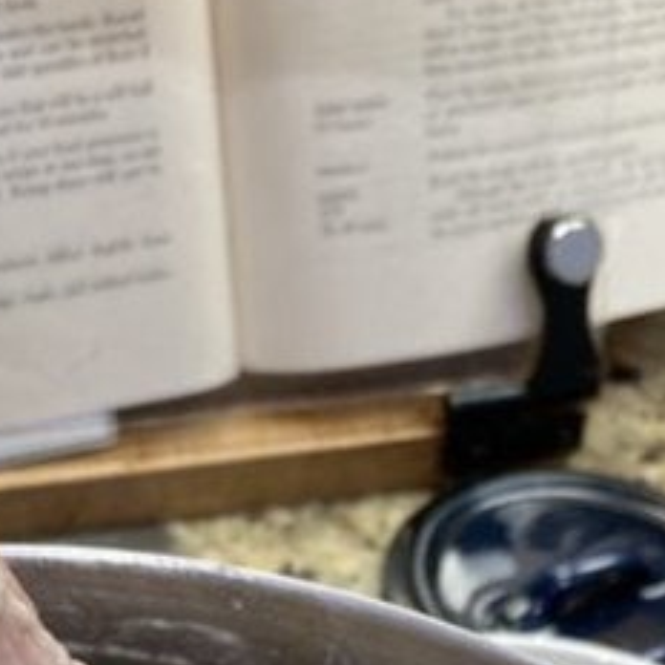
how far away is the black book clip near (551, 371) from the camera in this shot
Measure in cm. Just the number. 61.2
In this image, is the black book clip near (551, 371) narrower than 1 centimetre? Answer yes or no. no
